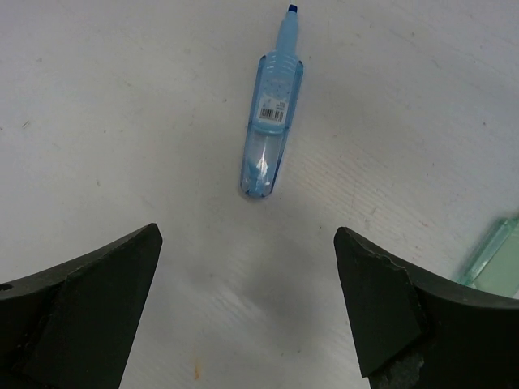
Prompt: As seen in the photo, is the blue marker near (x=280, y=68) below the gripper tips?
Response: no

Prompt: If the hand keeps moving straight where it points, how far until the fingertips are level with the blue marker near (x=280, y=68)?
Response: ~93 mm

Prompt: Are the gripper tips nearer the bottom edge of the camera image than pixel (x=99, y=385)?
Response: no

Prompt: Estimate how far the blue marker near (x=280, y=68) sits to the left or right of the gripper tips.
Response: 17 mm to the right

